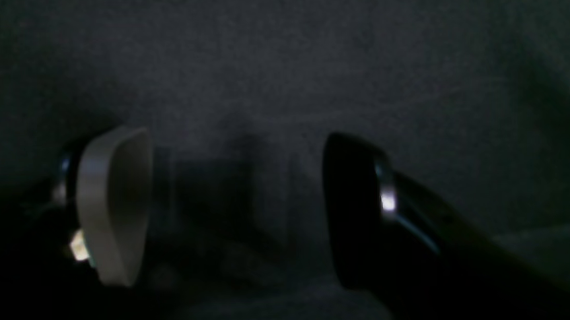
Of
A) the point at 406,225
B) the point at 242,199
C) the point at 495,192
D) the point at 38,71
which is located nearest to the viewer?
the point at 406,225

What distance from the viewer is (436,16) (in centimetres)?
18.6

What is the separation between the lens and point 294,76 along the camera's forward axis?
0.170 meters

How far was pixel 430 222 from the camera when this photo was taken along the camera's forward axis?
0.244 feet

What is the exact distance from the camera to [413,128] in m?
0.193

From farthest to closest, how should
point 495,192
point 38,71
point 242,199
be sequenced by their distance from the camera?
point 495,192 > point 242,199 > point 38,71

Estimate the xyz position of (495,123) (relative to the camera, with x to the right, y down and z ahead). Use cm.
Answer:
(10.7, -1.8, 20.6)

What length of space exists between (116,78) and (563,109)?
0.229m

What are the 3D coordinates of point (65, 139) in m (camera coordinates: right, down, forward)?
(-0.093, -0.009, 0.143)

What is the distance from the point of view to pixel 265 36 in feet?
0.535

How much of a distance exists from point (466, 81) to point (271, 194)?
0.112 metres

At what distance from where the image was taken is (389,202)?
0.080 meters

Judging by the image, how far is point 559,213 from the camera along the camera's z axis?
9.11 inches

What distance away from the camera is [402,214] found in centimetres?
7.9

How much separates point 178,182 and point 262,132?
45 mm

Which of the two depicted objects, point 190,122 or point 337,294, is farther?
point 337,294

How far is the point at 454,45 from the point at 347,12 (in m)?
0.058

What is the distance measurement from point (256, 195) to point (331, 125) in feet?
0.161

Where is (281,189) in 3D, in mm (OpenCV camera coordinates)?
(-2, 15, 177)

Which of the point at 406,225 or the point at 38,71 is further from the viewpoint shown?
the point at 38,71

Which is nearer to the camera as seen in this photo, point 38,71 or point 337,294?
point 38,71

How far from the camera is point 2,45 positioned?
0.131 m

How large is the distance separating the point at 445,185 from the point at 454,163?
12 millimetres
